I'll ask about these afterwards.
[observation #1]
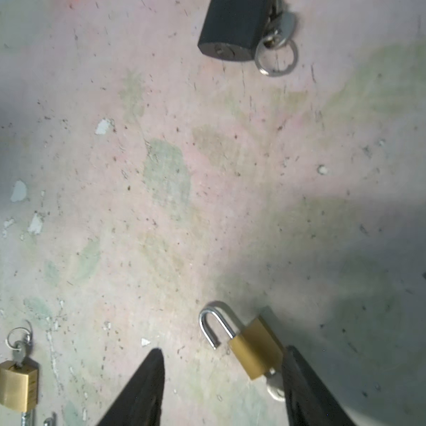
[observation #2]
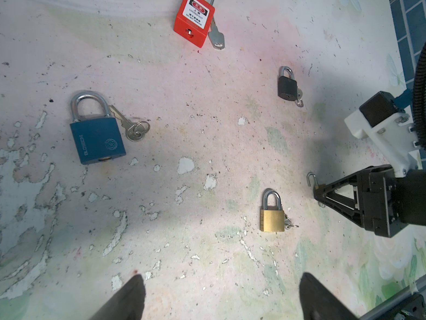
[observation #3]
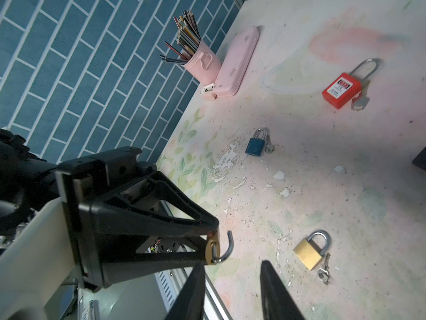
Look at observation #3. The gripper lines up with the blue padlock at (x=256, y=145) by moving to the right.
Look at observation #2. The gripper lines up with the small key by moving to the left.
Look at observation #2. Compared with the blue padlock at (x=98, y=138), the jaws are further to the right in the image.
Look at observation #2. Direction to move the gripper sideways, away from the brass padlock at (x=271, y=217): left.
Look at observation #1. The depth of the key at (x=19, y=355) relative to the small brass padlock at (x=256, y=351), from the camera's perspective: farther.
